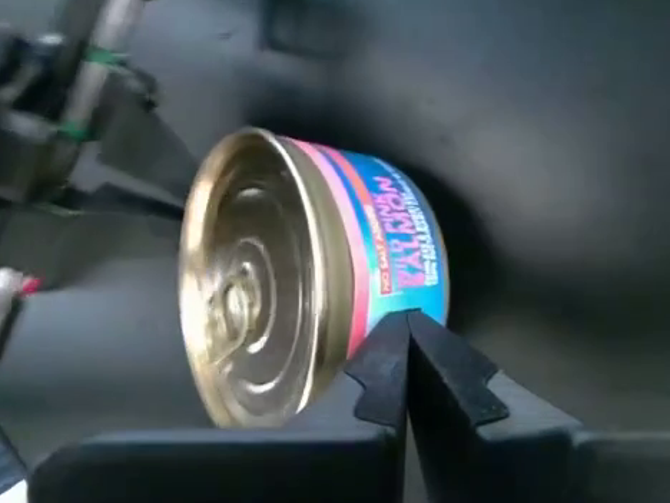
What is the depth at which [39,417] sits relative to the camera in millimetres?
327

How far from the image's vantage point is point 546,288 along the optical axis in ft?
0.445

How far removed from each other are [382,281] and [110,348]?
8.26 inches

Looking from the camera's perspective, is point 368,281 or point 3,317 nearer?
point 368,281

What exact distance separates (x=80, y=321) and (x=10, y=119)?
185mm

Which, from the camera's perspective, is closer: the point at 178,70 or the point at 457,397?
the point at 457,397

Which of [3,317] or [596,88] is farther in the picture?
[3,317]

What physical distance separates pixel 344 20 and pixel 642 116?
0.103 m

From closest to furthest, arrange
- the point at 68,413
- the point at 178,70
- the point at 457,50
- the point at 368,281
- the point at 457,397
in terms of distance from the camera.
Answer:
the point at 457,397 < the point at 368,281 < the point at 457,50 < the point at 178,70 < the point at 68,413

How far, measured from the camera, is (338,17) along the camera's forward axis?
0.548 feet

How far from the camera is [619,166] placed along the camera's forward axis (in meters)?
0.122

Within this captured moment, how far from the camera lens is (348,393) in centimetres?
6.6

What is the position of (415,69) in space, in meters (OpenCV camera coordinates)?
(0.027, -0.060, 0.152)

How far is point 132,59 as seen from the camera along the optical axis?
9.29 inches

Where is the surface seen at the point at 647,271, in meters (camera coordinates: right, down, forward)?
(0.085, 0.005, 0.120)

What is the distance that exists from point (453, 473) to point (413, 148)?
0.367 feet

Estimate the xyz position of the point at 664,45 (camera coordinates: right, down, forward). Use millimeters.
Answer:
(85, -53, 114)

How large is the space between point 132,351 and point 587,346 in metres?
0.225

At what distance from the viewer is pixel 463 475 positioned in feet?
0.204

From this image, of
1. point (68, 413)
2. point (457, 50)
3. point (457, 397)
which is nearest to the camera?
point (457, 397)

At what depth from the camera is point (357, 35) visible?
16.3cm

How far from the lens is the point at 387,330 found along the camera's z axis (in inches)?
3.58

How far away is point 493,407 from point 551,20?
11.6 cm
